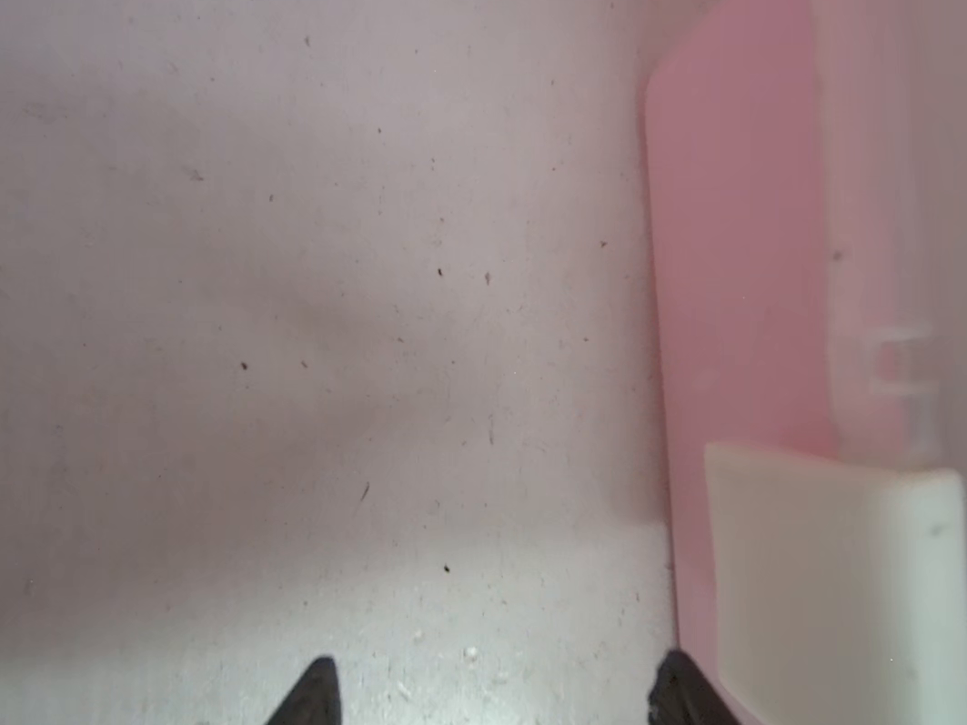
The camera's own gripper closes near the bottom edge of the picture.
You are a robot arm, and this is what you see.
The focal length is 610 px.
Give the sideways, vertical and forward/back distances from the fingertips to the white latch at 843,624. 0.059 metres right, 0.005 metres up and 0.009 metres forward
